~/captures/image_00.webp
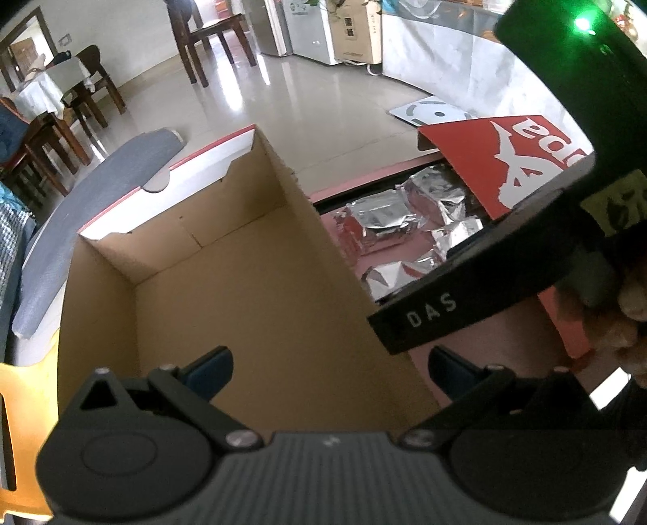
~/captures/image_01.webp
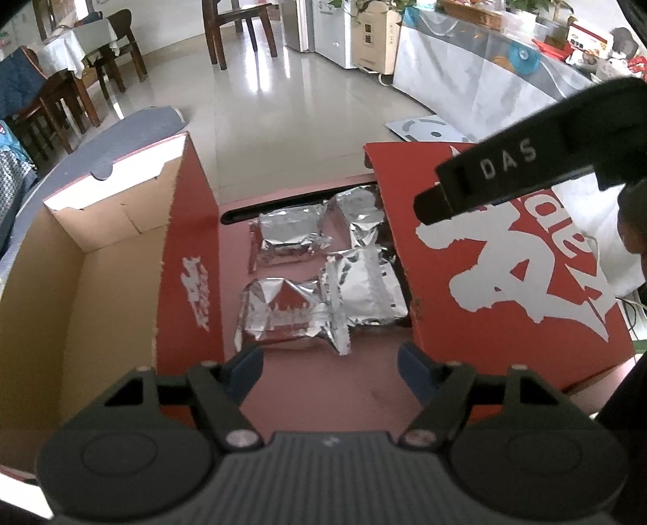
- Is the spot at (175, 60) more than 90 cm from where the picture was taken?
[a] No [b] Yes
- b
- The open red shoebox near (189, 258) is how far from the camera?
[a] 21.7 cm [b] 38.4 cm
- a
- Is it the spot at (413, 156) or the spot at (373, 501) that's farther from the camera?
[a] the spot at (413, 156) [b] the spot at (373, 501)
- a
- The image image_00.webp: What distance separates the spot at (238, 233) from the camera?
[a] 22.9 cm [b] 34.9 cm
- b
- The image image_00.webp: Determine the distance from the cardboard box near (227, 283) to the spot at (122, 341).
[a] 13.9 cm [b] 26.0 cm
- a
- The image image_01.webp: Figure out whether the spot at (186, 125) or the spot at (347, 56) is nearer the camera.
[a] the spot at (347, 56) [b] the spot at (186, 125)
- b
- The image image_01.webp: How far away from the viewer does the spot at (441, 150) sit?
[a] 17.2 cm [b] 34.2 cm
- b
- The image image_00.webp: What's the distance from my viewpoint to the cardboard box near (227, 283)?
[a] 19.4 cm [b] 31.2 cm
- b
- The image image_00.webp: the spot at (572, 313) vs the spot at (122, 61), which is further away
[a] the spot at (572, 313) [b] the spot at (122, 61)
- b
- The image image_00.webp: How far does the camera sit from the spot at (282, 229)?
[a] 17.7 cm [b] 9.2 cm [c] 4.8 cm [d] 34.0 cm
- d
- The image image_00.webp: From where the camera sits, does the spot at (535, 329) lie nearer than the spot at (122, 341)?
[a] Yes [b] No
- a
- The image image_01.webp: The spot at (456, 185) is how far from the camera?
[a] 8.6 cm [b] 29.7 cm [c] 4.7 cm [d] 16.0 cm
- a
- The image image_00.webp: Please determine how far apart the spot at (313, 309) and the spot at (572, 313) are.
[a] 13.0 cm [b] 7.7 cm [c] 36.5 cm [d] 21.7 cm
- d
